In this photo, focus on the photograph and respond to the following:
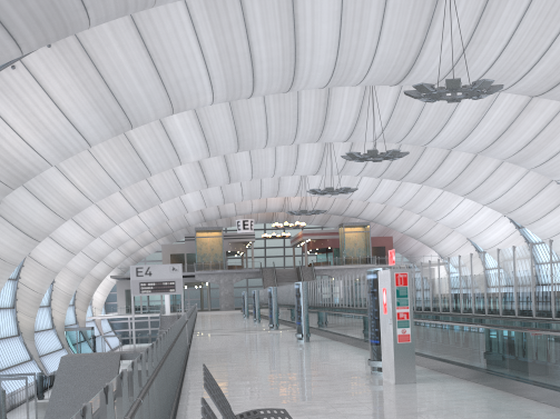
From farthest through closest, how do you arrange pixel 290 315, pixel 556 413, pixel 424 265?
pixel 290 315 > pixel 424 265 > pixel 556 413

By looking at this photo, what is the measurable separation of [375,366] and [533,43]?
31.2 meters

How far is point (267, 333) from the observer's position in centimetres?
3875

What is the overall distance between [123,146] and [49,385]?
17.1m

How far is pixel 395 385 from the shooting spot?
1513 centimetres

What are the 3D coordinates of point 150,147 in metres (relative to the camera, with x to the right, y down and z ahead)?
(-7.84, -3.76, 61.83)

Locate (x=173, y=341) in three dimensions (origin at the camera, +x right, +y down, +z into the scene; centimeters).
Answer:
(-150, 187, 1396)

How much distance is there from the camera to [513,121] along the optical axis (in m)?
62.9

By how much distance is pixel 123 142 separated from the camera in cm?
6044

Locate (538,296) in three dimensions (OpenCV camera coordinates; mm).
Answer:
(4443, 1485, 16651)

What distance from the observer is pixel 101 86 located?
42.9 meters

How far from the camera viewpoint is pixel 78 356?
2884cm

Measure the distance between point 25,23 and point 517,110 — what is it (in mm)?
40363

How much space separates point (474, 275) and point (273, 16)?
2363 cm

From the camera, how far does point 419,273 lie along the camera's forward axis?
25.9m

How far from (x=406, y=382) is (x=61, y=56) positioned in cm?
2893

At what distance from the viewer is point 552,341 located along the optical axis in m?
11.8

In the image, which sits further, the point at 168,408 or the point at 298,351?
the point at 298,351

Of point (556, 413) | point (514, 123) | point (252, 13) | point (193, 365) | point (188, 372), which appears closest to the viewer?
point (556, 413)

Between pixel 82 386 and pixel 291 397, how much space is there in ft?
46.3

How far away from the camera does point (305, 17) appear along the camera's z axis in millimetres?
42227

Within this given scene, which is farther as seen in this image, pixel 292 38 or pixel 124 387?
pixel 292 38

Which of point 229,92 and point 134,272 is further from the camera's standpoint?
point 229,92
